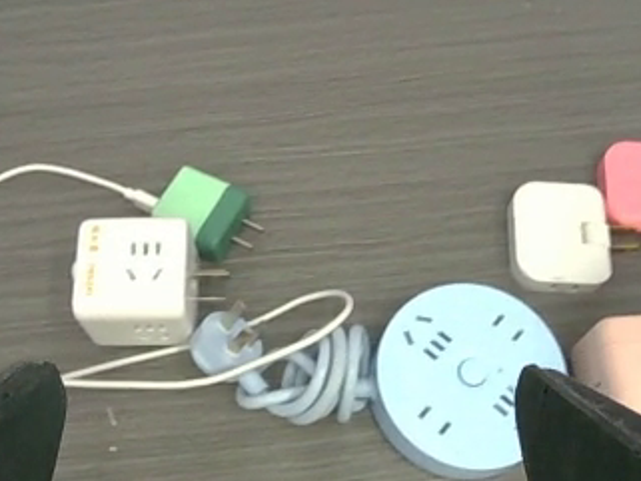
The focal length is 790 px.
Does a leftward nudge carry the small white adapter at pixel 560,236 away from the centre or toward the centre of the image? Toward the centre.
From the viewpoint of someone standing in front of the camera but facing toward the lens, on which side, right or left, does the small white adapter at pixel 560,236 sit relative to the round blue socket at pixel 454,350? Left.
